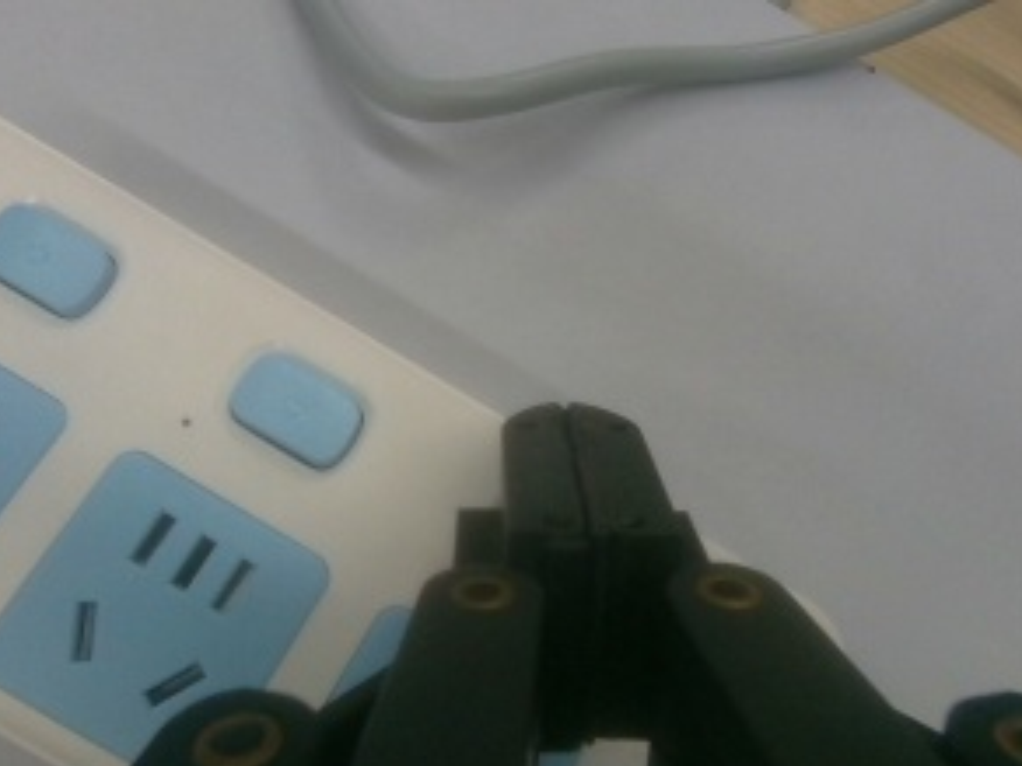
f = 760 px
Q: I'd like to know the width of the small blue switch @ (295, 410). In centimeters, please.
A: 1.2 cm
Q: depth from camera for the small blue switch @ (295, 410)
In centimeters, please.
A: 10.8 cm
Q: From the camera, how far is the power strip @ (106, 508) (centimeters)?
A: 10.2 cm
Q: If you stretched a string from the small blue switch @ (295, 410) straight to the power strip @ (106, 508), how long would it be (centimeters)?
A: 2.8 cm
